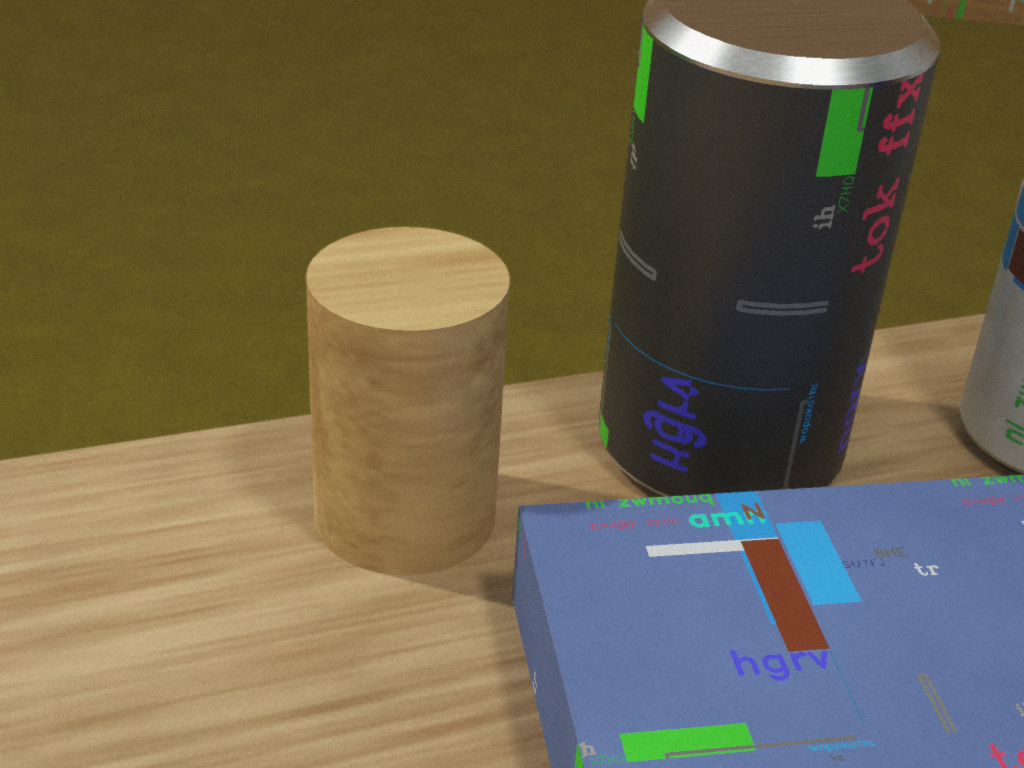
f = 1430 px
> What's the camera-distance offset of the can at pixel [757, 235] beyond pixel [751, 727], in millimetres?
47 millimetres
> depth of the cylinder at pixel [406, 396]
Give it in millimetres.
309 millimetres
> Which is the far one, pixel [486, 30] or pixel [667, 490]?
pixel [486, 30]
